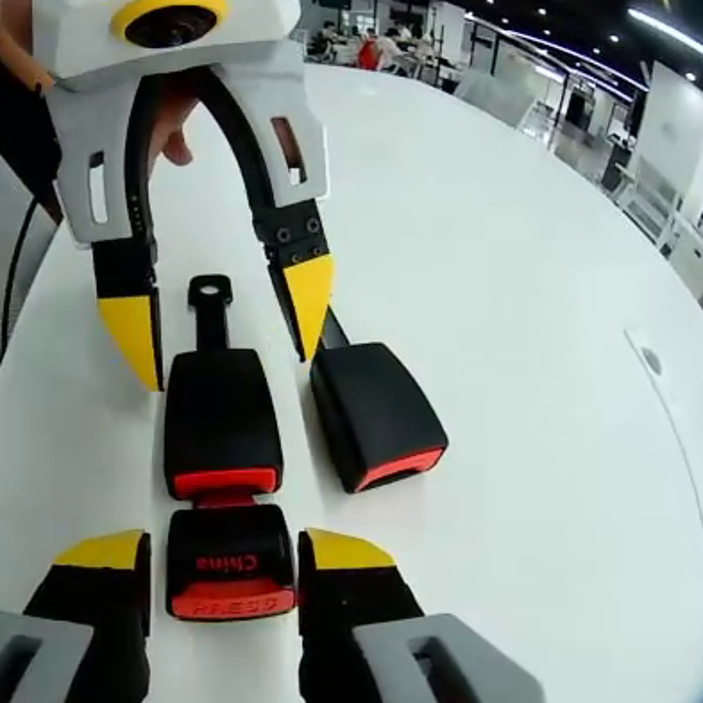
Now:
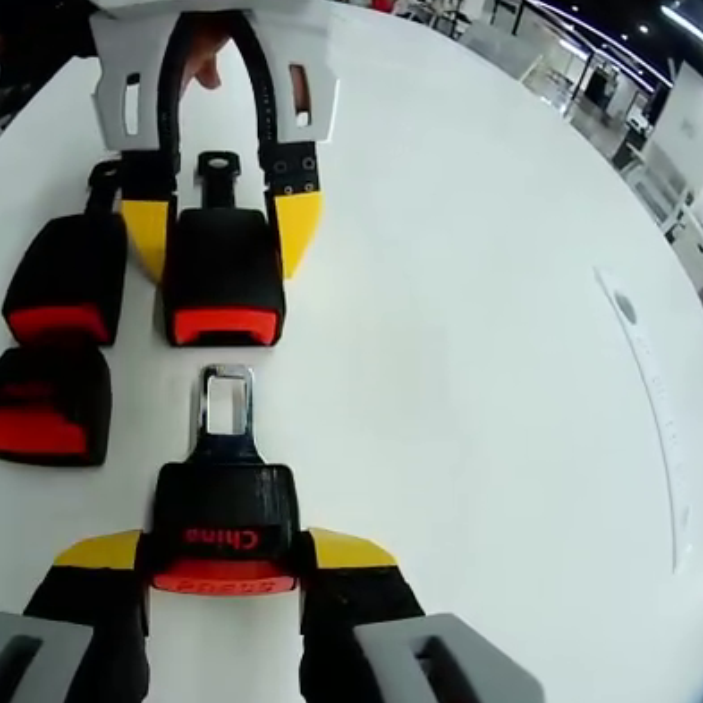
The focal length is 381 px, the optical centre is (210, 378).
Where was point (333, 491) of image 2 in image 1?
[463, 598]
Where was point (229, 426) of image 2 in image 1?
hidden
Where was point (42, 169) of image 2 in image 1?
hidden
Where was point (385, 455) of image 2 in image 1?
[496, 559]
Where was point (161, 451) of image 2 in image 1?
hidden
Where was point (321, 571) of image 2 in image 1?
on the gripper
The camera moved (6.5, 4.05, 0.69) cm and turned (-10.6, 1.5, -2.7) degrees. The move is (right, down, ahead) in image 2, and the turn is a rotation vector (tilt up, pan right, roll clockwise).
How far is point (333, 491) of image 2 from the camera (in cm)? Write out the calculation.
In image 1: (463, 598)
Lens distortion: too large to triangulate
Estimated depth: about 14.6 cm
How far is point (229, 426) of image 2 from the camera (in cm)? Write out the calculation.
In image 1: hidden, so can't triangulate
Estimated depth: about 15.2 cm
